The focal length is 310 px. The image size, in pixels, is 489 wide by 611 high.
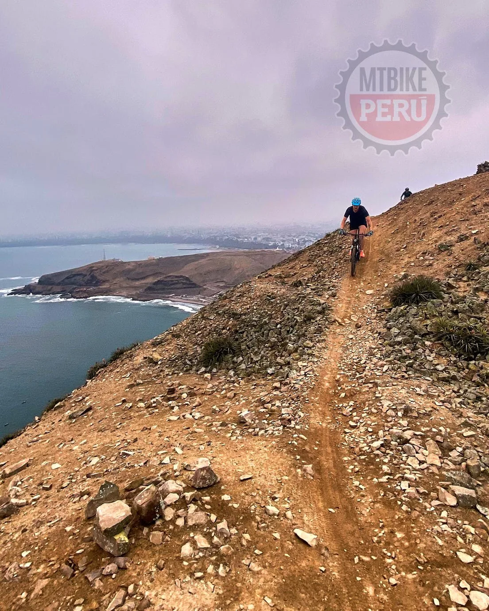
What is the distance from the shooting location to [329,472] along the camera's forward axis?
5.65 m

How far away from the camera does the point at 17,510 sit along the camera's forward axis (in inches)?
225

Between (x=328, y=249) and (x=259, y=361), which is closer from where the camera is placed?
(x=259, y=361)

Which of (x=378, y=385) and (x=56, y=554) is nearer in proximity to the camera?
(x=56, y=554)

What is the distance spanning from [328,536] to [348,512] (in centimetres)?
57

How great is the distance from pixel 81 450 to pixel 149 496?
433 cm

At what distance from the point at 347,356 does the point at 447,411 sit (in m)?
3.31

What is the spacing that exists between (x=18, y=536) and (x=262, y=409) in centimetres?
516

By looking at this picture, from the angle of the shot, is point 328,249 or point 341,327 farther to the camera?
point 328,249

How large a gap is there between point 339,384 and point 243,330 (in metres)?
5.54

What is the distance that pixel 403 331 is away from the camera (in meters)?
9.66

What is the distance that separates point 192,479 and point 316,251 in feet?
57.2

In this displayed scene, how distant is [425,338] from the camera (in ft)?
29.7

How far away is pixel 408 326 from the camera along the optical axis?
9.78 meters

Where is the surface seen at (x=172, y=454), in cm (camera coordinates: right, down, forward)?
(-149, 312, 639)

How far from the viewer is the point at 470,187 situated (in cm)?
1878

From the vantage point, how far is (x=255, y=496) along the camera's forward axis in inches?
198

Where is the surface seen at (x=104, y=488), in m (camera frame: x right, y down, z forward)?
(-2.38, 3.12, 5.21)

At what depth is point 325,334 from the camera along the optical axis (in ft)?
36.1

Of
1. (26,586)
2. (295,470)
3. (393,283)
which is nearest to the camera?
(26,586)

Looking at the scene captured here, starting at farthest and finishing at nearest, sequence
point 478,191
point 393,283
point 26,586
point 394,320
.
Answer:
point 478,191 → point 393,283 → point 394,320 → point 26,586

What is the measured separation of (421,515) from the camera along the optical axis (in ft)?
14.6

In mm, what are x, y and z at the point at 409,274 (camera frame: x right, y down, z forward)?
(7110, -1327, 13211)
